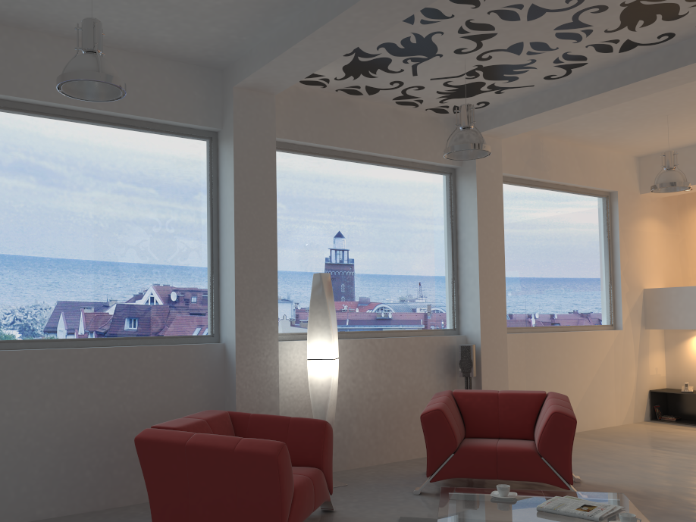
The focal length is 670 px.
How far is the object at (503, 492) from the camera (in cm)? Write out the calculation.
Edges: (490, 494), (517, 494)
True size: about 16.4 cm
Size in the image = 517 - 490 = 27 px
Distance from the camera = focal length * true size / size in the image = 670 * 16.4 / 27 = 407.0 cm
